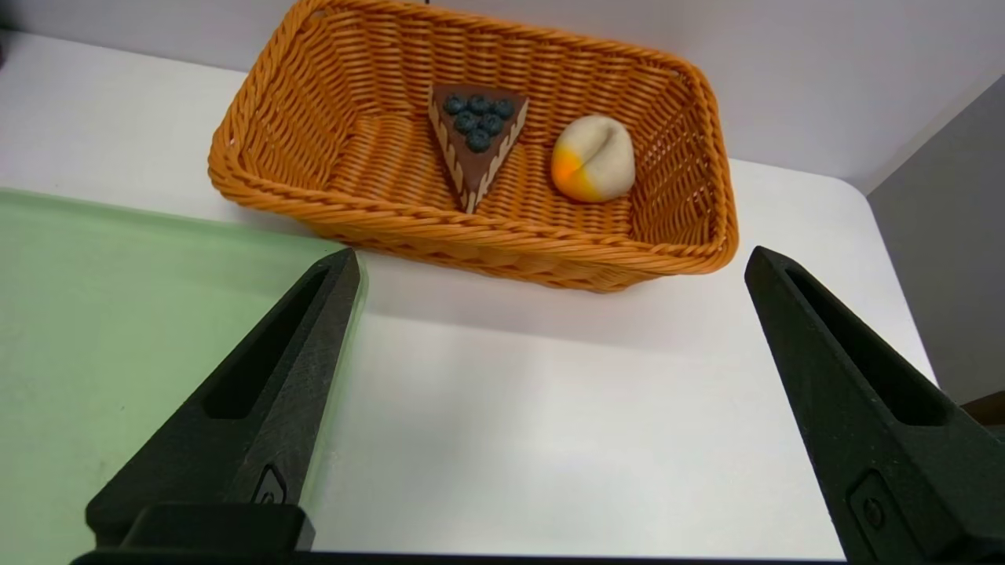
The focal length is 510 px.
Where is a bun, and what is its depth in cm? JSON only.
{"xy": [594, 159], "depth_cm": 36.5}
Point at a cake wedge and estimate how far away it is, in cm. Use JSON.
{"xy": [474, 138], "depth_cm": 33.7}
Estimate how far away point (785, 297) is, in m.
0.10
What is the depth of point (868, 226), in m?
0.44
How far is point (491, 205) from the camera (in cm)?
37.5
